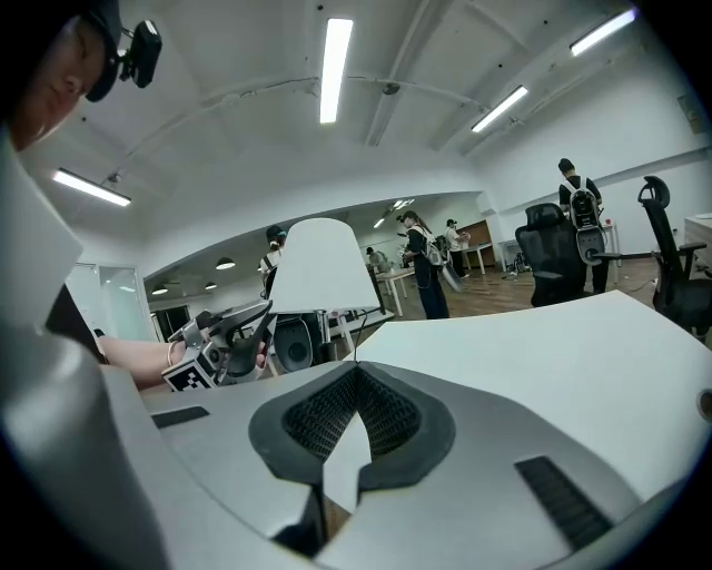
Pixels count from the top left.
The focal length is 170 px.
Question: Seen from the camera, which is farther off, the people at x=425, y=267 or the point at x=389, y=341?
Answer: The people at x=425, y=267.

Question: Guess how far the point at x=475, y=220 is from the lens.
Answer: About 391 cm.

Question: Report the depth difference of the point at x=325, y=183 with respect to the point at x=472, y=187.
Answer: About -46 cm.

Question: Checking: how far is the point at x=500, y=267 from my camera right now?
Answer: About 358 cm.

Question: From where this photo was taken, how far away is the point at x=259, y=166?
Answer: About 252 cm.

